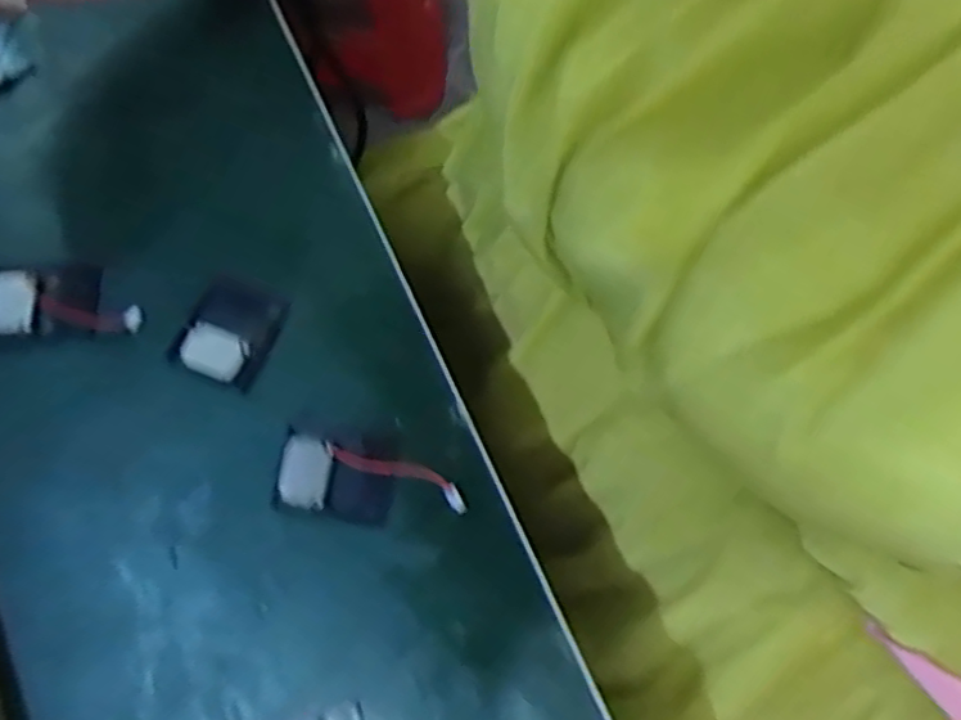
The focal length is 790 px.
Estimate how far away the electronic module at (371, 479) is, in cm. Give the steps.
Opposite edges: (279, 464), (468, 509)
Real span ≈ 5.3 cm
Apparent span = √((468 − 279)² + (509 − 464)²) = 194 px
Depth = focal length × real span ÷ apparent span = 790 × 5.3 ÷ 194 = 21.6 cm
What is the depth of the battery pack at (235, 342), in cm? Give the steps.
Opposite edges: (254, 285), (207, 378)
Real span ≈ 3.1 cm
Apparent span = √((254 − 207)² + (378 − 285)²) = 104 px
Depth = focal length × real span ÷ apparent span = 790 × 3.1 ÷ 104 = 23.5 cm
